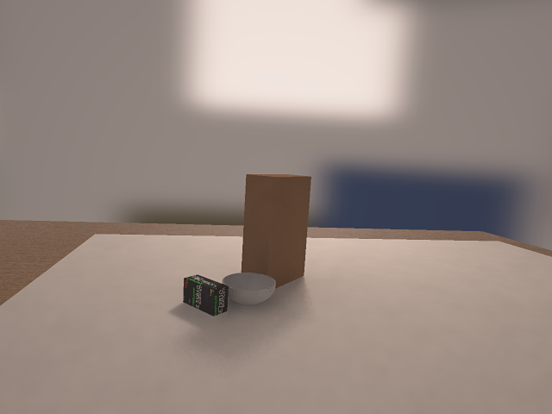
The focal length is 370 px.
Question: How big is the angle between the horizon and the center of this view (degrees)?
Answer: 8 deg

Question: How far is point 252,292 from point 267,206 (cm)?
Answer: 16.4 centimeters

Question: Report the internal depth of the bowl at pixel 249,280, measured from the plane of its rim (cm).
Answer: 3.0 centimeters

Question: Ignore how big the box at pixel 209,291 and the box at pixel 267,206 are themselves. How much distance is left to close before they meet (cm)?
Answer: 10.7 centimeters

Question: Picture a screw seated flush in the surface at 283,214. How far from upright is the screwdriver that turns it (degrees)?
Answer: 90 deg

